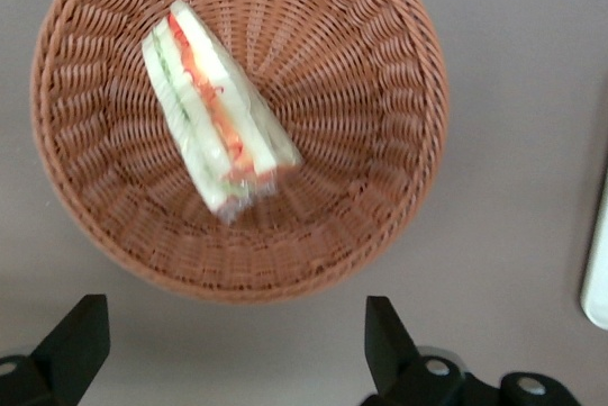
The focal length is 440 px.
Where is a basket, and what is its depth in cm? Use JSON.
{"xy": [360, 110], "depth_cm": 34.4}
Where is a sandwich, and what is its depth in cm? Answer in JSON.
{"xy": [212, 117], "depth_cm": 25.7}
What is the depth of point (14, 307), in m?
0.419
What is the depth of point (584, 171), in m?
0.377
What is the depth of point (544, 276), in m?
0.410
